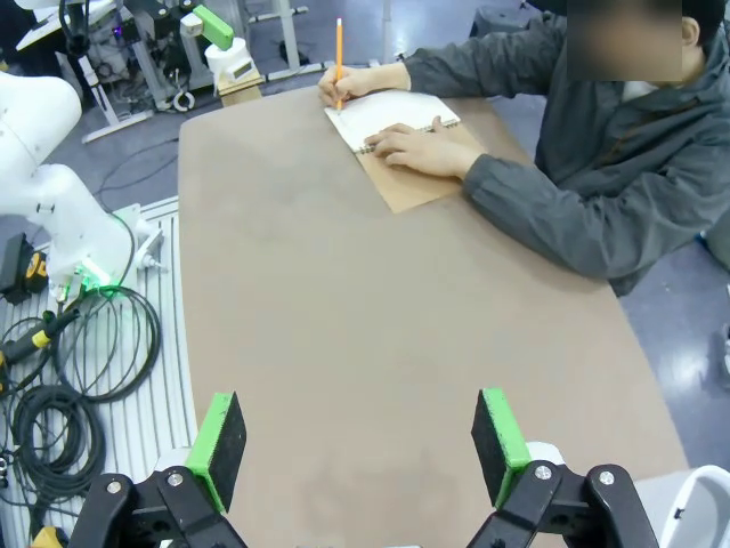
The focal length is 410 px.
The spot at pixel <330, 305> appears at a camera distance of 535 millimetres.
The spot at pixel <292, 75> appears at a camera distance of 2225 millimetres.
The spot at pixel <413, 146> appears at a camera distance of 612 millimetres.
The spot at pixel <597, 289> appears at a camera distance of 535 millimetres.
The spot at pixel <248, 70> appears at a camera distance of 1729 millimetres.
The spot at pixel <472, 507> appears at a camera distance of 408 millimetres.
